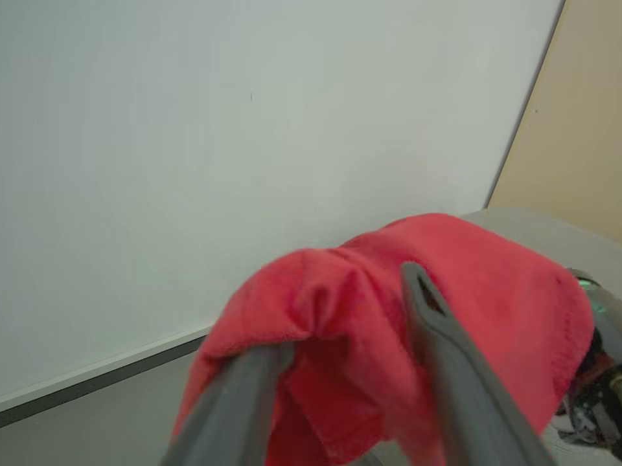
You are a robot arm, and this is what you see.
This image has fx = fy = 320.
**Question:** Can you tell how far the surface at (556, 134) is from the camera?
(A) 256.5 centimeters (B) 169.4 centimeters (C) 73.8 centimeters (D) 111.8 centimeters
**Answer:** D

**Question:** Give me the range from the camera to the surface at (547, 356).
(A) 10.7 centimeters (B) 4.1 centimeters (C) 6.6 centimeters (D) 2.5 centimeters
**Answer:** A

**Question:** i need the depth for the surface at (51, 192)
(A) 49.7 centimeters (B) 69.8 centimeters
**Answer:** A

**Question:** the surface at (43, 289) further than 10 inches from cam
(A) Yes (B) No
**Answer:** A

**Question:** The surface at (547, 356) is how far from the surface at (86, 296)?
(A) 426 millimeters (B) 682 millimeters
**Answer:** B

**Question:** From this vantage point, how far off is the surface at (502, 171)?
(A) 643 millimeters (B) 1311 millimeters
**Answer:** B

